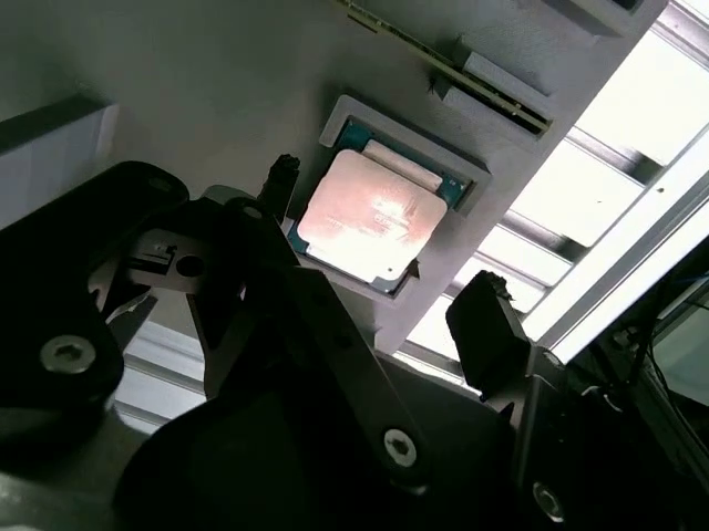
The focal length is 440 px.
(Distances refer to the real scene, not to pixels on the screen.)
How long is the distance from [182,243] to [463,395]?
67 millimetres

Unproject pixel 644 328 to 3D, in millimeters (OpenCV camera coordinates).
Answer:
(642, 143, 958)

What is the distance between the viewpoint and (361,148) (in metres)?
0.14

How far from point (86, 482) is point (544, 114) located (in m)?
0.13

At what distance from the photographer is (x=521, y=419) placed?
0.08 m

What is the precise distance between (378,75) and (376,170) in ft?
0.10

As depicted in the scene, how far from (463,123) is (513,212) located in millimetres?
45

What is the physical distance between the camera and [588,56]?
136 mm

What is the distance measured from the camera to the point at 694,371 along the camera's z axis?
114.5 cm

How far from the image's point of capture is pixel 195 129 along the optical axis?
0.15 m

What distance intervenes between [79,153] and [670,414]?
1162 mm

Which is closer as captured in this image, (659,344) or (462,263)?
(462,263)

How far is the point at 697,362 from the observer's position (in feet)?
3.70

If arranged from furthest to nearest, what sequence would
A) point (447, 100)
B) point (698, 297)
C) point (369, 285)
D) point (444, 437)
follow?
point (698, 297)
point (369, 285)
point (447, 100)
point (444, 437)

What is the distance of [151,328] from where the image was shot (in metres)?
0.21

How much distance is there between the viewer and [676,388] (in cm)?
118.5

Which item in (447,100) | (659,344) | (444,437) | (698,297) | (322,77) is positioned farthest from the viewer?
(659,344)

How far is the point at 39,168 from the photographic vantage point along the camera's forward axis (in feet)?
0.41

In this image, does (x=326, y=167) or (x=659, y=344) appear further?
(x=659, y=344)

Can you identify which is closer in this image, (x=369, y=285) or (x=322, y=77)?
(x=322, y=77)

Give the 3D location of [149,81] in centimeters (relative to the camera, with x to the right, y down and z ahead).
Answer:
(-6.8, -6.1, 14.6)

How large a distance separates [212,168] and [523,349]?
0.12 m

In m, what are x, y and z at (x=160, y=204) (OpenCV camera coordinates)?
(-0.041, -0.013, 0.094)
